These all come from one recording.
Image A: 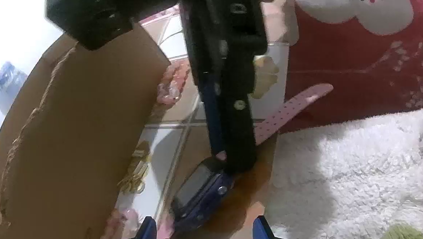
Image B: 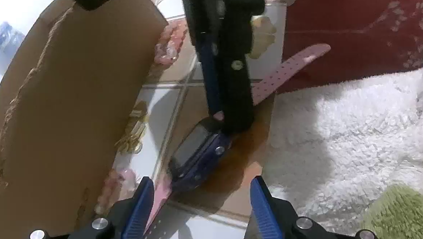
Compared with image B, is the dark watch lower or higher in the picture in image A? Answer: lower
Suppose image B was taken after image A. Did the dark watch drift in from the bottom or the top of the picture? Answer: the bottom
